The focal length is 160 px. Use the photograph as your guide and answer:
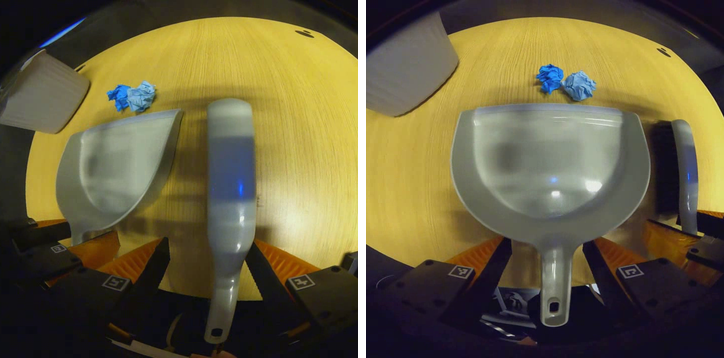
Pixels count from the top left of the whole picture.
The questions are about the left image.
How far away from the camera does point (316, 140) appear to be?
0.131m

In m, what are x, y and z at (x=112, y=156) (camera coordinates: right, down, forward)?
(-0.094, -0.038, 0.218)

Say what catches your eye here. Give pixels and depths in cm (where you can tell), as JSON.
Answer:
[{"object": "dustpan", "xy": [116, 164], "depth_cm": 21.5}, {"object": "paper balls", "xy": [133, 96], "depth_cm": 18.9}, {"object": "garbage bin", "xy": [40, 94]}, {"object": "small broom", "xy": [230, 189]}]

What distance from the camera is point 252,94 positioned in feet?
0.527

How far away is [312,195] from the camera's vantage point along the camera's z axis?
0.426ft

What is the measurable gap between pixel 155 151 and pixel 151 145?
11 millimetres

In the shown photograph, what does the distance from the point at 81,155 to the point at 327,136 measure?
35.3cm

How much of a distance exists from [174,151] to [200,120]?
0.172ft

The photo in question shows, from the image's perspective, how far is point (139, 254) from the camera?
0.107 m

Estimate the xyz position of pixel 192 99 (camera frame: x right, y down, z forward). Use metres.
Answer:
(0.015, -0.117, 0.188)

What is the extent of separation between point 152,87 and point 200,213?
0.652 ft

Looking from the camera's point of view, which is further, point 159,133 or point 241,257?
point 159,133

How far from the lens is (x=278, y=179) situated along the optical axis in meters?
0.146

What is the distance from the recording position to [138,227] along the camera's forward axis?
0.666 feet

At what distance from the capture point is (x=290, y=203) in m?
0.139

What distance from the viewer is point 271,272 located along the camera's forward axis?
7.1cm

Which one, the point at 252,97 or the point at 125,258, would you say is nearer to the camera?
the point at 125,258

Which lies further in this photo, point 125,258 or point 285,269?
point 125,258
